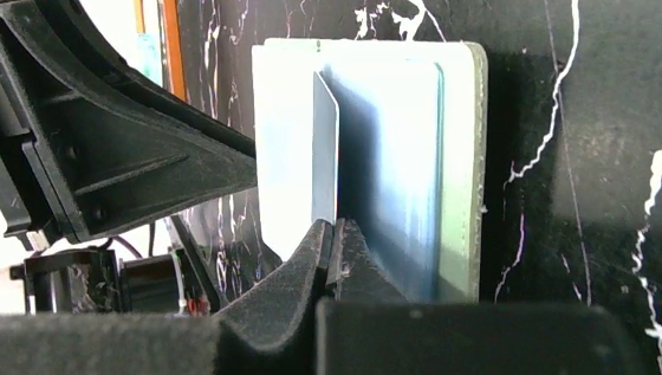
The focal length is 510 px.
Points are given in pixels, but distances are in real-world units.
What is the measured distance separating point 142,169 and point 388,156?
13.0 cm

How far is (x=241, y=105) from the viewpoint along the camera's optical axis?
1.020ft

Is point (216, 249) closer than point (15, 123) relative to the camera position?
No

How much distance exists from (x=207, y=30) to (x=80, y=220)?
7.56 inches

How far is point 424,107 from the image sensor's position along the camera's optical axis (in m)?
0.12

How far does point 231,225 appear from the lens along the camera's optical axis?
368mm

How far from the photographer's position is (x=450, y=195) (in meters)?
0.12

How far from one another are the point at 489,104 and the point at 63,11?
19.9cm

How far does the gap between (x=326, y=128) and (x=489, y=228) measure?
0.06 m

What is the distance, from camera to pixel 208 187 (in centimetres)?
23.7

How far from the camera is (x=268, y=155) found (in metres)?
0.22

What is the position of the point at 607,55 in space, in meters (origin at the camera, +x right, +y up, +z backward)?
(0.052, 0.025, -0.092)

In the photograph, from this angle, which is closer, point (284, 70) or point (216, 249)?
point (284, 70)

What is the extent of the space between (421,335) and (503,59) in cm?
9.8

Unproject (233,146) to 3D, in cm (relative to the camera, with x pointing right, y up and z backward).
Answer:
(-4.6, 2.0, -24.8)

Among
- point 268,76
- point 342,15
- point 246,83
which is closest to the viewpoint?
point 342,15

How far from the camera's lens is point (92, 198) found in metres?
0.23

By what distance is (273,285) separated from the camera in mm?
95

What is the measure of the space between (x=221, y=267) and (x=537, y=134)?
0.34 metres

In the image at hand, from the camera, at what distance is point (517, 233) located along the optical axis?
11.9cm

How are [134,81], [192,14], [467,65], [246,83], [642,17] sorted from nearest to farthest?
[642,17] → [467,65] → [134,81] → [246,83] → [192,14]

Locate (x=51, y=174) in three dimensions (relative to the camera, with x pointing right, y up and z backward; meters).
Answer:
(-0.112, 0.005, -0.212)

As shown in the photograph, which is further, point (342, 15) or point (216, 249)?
point (216, 249)
